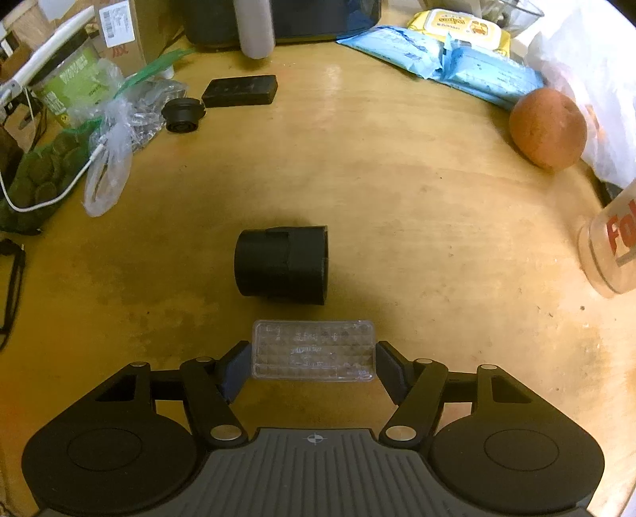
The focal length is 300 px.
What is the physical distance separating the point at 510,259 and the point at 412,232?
7.8 centimetres

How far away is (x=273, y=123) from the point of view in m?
0.230

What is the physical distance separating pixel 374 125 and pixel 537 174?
0.159m

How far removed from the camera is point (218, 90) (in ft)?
0.769

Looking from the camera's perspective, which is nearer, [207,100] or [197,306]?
[197,306]

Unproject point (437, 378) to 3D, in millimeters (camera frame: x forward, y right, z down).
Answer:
(82, 38, 31)

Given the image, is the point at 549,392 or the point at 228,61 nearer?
the point at 549,392

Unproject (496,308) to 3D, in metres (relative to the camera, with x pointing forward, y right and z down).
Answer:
(0.171, 0.121, 0.022)

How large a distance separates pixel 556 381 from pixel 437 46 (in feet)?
1.118

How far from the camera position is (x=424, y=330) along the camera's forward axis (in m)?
0.170

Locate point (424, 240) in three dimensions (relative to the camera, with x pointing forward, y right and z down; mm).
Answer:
(189, 73, -24)

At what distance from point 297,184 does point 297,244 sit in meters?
0.079

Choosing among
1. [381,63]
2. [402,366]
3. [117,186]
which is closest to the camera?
[402,366]

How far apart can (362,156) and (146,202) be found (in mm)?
177

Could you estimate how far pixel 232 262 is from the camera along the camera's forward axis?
0.622 ft

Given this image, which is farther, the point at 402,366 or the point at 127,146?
the point at 127,146

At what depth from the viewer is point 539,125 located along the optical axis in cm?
17.1

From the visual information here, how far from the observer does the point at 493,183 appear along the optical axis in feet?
0.666

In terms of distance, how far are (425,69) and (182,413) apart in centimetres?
35.3

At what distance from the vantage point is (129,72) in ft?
0.837

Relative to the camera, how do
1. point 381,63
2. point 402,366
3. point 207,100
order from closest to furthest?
point 402,366
point 207,100
point 381,63

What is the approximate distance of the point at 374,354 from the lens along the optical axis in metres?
0.142

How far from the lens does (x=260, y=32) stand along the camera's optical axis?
0.662ft
